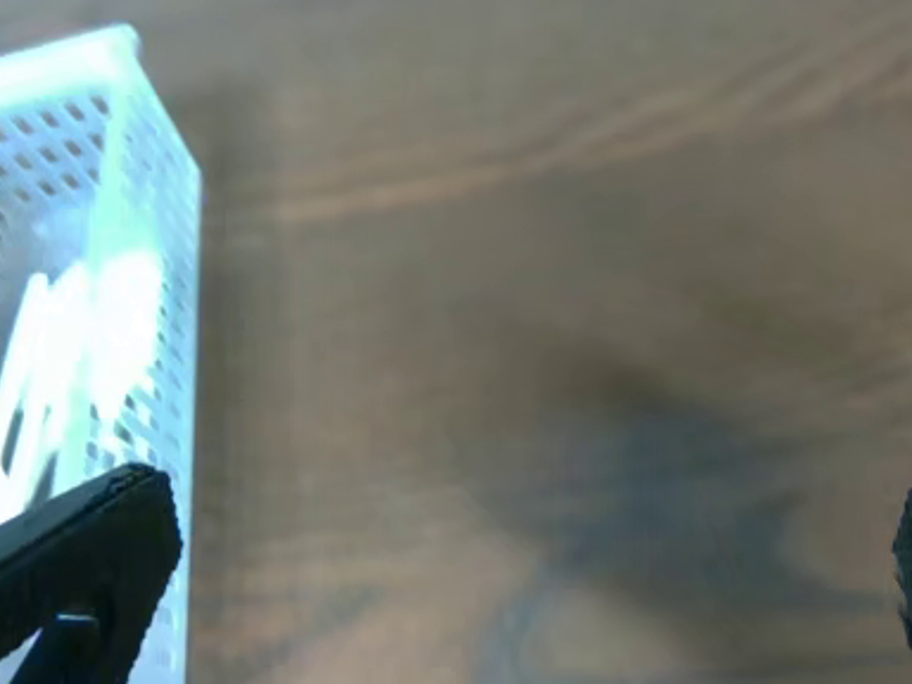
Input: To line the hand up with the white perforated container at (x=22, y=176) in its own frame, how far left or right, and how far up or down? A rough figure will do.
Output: Left 0.27 m / down 0.06 m
